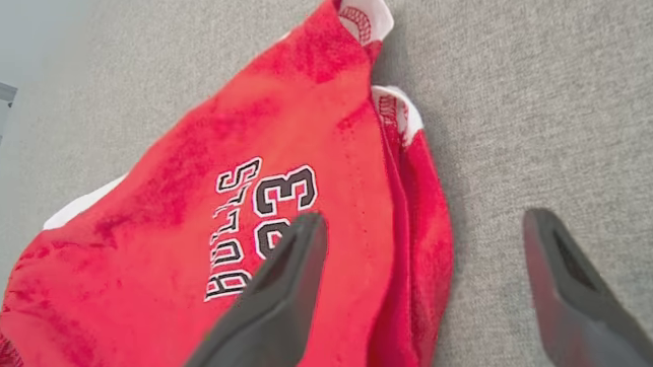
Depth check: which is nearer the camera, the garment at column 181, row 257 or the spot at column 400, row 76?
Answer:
The spot at column 400, row 76
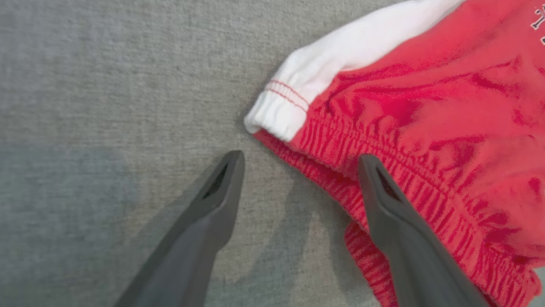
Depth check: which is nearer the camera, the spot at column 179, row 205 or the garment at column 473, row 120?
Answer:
The spot at column 179, row 205
